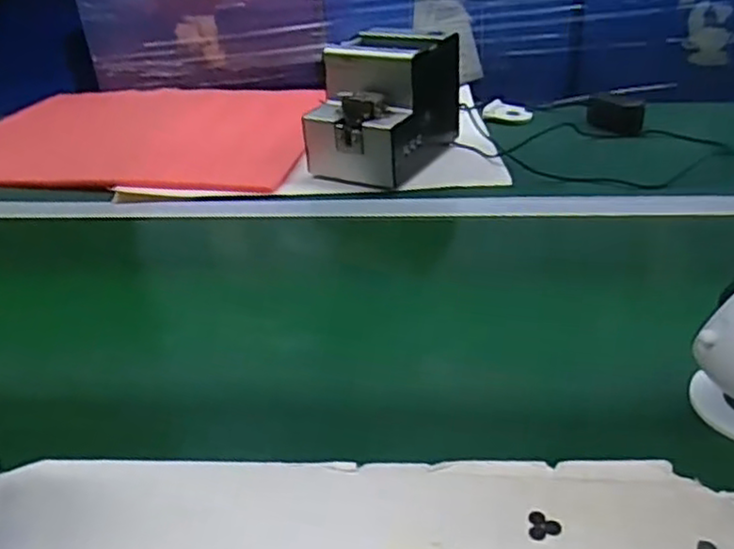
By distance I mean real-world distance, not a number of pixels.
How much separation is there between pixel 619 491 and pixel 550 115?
706 mm

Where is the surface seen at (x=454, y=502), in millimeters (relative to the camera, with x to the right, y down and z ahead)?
(52, 135, 407)

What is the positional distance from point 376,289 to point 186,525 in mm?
999

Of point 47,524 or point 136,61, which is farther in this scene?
point 136,61

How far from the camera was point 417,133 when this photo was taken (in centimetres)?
82.4

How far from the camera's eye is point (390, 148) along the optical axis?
0.784 meters

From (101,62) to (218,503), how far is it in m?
1.005

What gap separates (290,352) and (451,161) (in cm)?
72.8

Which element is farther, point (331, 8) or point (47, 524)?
point (331, 8)

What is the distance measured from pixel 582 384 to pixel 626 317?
15.6 centimetres

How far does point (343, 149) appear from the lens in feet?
2.671

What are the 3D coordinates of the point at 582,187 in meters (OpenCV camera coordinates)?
(0.250, -0.101, 0.797)

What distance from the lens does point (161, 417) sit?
1.499m

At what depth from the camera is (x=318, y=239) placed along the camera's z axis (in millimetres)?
1380

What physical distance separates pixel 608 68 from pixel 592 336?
475mm

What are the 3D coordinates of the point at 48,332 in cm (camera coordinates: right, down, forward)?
(-67.4, 12.2, 145.1)

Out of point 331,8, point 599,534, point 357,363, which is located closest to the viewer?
point 599,534

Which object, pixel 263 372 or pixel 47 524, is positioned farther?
pixel 263 372

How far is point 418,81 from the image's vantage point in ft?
2.600

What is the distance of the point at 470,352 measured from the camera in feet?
4.369

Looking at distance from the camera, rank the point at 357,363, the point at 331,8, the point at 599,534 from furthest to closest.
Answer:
1. the point at 357,363
2. the point at 331,8
3. the point at 599,534

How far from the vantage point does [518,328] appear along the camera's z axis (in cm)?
131.2

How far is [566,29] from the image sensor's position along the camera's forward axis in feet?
3.646
